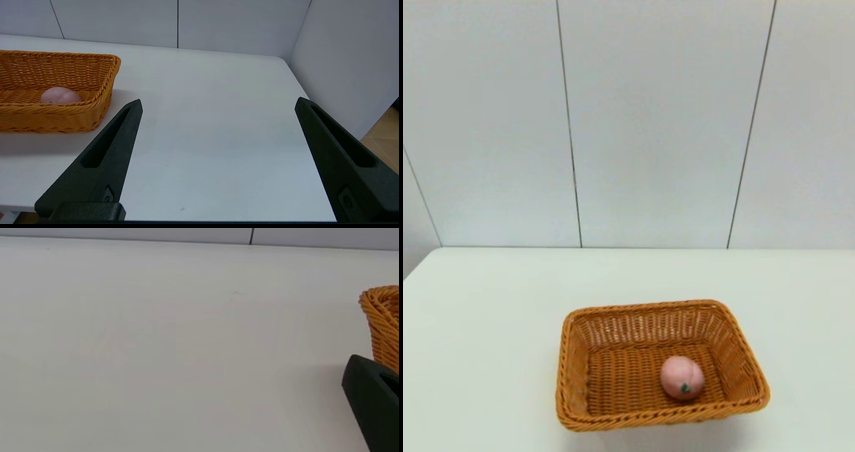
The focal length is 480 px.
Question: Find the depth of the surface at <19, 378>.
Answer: Looks like 0.444 meters.

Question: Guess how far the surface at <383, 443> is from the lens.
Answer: Its depth is about 0.109 meters.

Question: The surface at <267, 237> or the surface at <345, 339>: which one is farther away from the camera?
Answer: I think the surface at <267, 237>.

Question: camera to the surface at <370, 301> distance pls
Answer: About 0.455 meters from the camera.

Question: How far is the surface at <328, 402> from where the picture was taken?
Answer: Looks like 0.470 meters.

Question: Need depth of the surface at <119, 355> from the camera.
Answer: I'd say 0.493 meters.

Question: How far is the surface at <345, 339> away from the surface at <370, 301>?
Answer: roughly 0.120 meters

